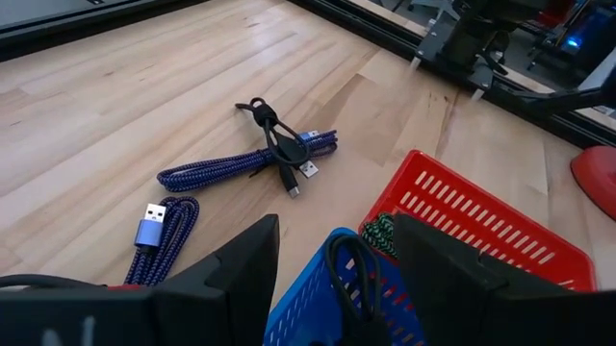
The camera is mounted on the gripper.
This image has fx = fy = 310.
### Relative to the red basket seen at (428,192), is the gripper on the right or the left in this photo?
Left.

### Taking the blue basket seen at (318,316) as the reference point, is the red basket seen at (428,192) to the right or to the left in the picture?
Right.

### After the gripper moves 43mm in its pointing direction, are the fingertips beyond the point level with the blue basket seen at (318,316)?
No.

### On screen, is the blue basket seen at (318,316) positioned down or up compared with the red basket seen at (428,192)?
Down.

